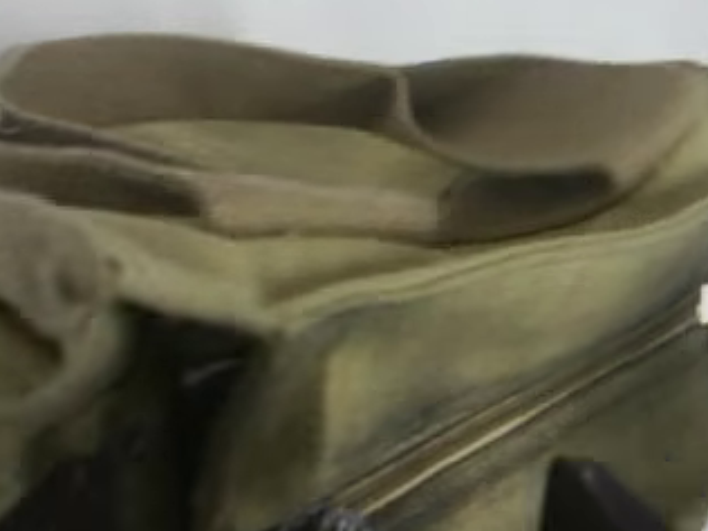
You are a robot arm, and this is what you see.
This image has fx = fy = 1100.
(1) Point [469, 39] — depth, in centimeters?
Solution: Point [469, 39] sits about 39.5 cm away.
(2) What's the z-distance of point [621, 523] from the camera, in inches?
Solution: It's roughly 4.0 in from the lens.
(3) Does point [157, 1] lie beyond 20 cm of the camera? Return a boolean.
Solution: true
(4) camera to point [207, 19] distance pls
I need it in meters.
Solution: Approximately 0.287 m.
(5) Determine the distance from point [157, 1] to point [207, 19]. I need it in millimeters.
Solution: I get 17 mm.
